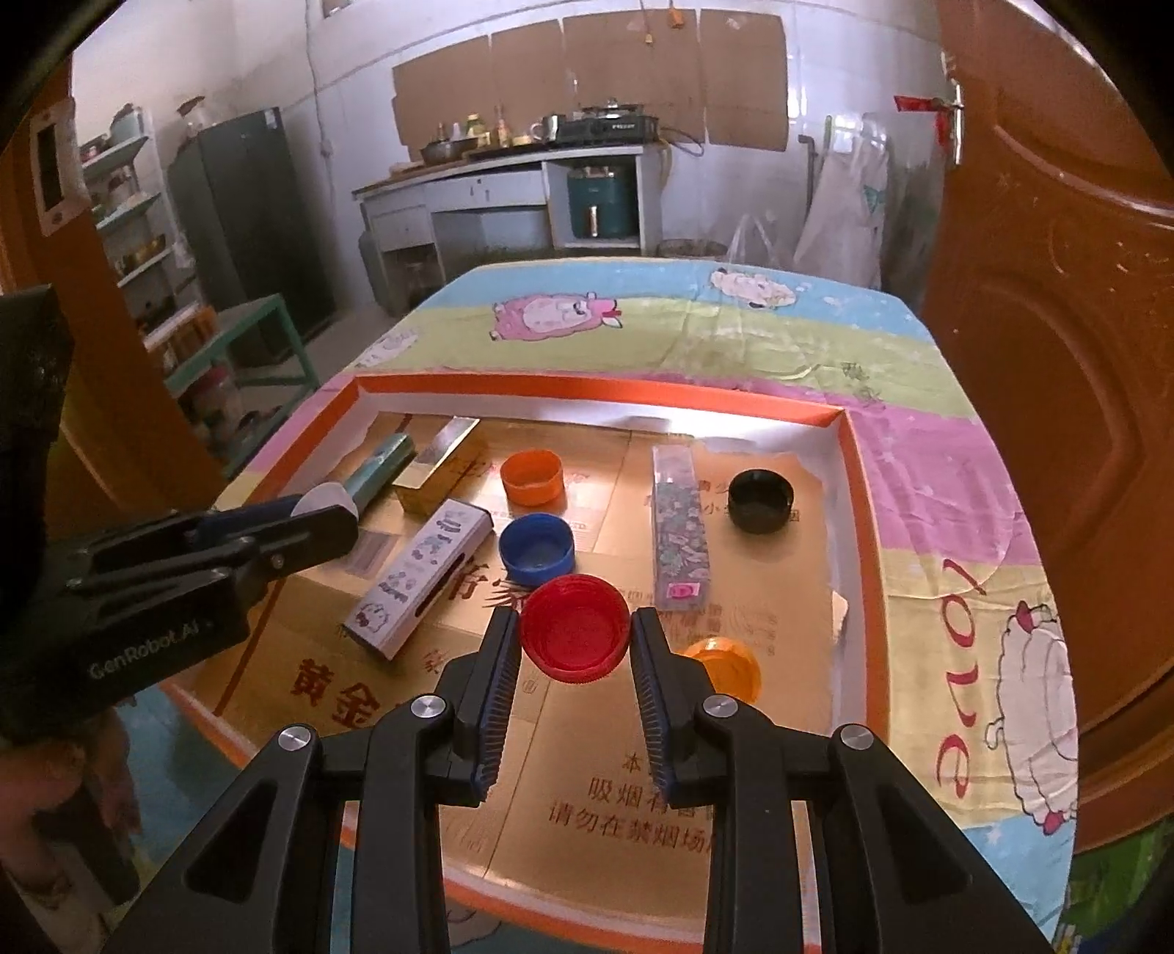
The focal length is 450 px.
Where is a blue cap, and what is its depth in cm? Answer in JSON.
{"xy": [536, 547], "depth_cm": 18.5}
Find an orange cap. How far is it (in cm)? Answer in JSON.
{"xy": [533, 475], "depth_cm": 22.0}
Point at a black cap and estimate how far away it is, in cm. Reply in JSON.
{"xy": [760, 500], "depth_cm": 18.8}
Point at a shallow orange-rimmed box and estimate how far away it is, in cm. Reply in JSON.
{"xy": [855, 470], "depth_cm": 17.2}
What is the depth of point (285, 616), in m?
0.18
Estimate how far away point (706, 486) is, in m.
0.21
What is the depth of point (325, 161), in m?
1.71
